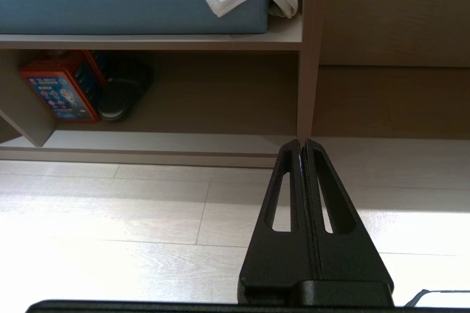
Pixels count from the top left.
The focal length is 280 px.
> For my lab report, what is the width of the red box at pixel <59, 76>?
17 cm
